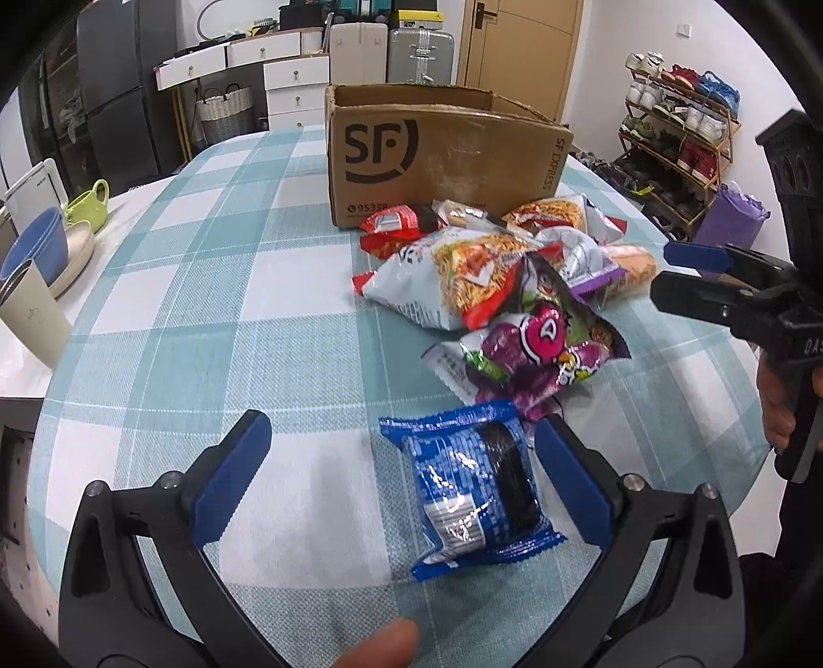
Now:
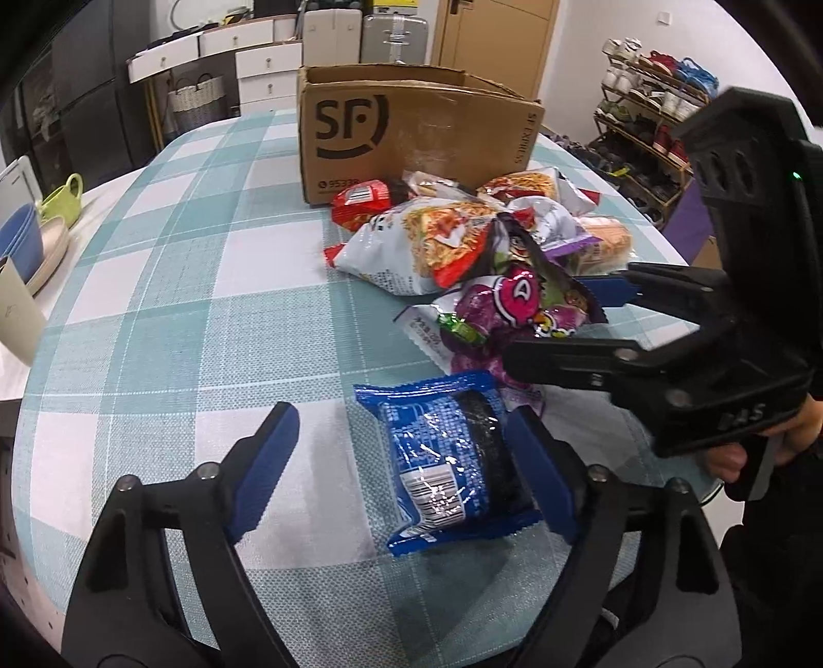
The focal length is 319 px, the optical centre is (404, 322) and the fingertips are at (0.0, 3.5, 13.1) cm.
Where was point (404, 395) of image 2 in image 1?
[427, 427]
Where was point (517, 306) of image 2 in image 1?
[542, 345]
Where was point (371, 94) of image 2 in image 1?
[401, 119]
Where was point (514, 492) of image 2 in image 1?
[534, 518]
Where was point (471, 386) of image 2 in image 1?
[494, 416]
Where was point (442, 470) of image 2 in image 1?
[464, 500]
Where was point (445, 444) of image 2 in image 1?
[467, 476]
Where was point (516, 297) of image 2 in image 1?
[542, 337]
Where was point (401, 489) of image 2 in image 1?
[425, 518]
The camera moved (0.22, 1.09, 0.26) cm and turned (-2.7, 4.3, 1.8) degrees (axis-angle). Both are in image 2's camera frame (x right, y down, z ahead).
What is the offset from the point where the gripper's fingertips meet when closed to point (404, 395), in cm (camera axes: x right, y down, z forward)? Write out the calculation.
Match in image 1: (427, 427)
Lens distortion: too large to triangulate
Estimated depth ~ 13.8 cm
Right of the camera = (x - centre x) * depth / focal length = (404 - 404) * 13.8 / 319 = 0.0 cm
Down from the camera = (y - centre y) * depth / focal length = (395 - 322) * 13.8 / 319 = 3.2 cm
From the fingertips = (right, down, depth) - fingertips = (0.0, 3.2, 13.8) - (0.0, 3.5, 13.1) = (0.0, -0.3, 0.7) cm
Between the fingers? maybe
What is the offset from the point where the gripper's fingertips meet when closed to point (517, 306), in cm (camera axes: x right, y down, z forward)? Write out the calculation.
Match in image 1: (542, 345)
Lens distortion: too large to triangulate
Estimated depth ~ 14.9 cm
Right of the camera ~ 5.5 cm
Down from the camera ~ -0.8 cm
From the fingertips = (right, down, depth) - fingertips = (5.5, -0.8, 14.9) - (0.0, 3.5, 13.1) = (5.5, -4.3, 1.8) cm
Between the fingers? no
